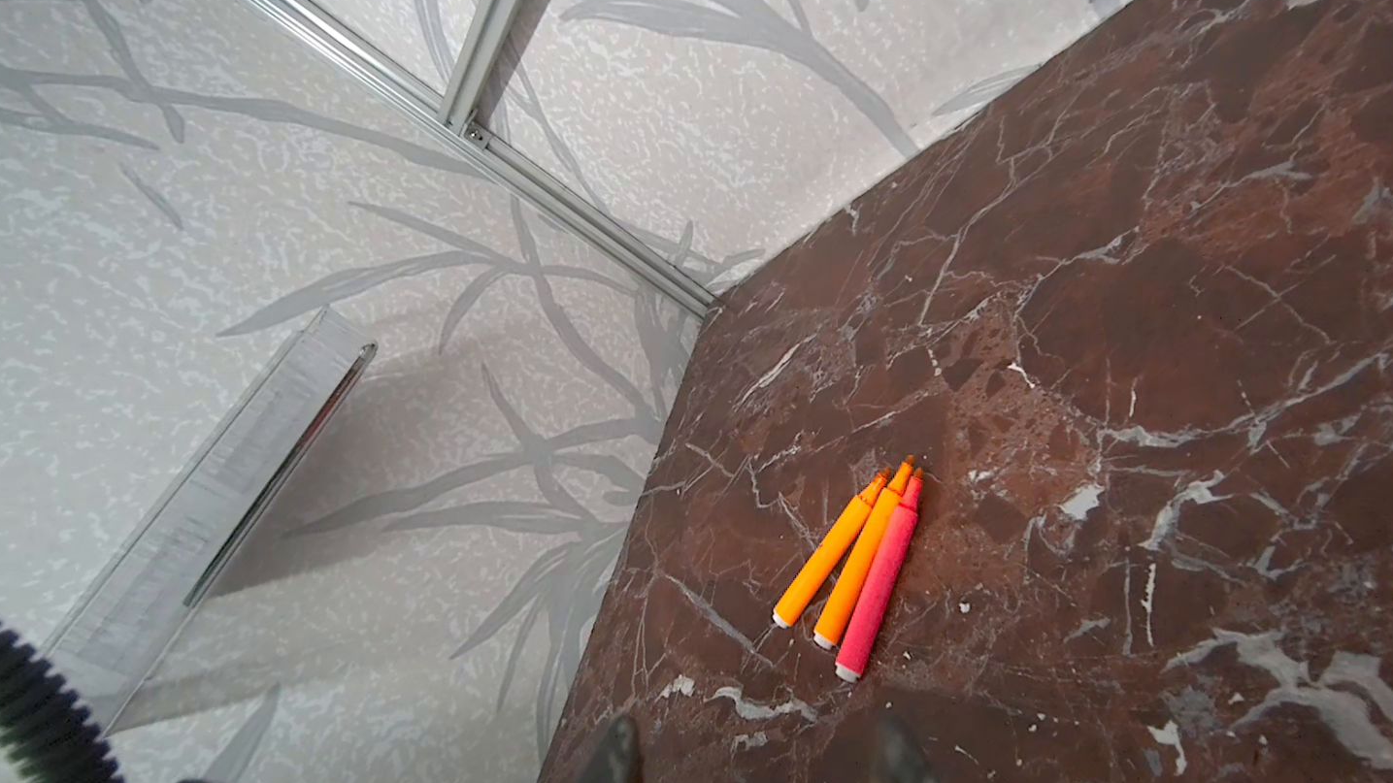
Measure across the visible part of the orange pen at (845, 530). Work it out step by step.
True size ≈ 12.2 cm
Endpoints: (777, 625), (889, 471)
Size in pixels = √((889 - 777)² + (625 - 471)²) = 190 px
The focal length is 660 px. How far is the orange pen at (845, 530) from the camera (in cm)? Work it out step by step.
Depth = focal length · true size / size in pixels = 660 · 12.2 / 190 = 42.4 cm
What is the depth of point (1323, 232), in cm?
28.7
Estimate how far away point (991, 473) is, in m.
0.372
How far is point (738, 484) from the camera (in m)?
0.603
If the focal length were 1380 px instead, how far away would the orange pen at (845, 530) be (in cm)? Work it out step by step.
Depth = focal length · true size / size in pixels = 1380 · 12.2 / 190 = 88.6 cm
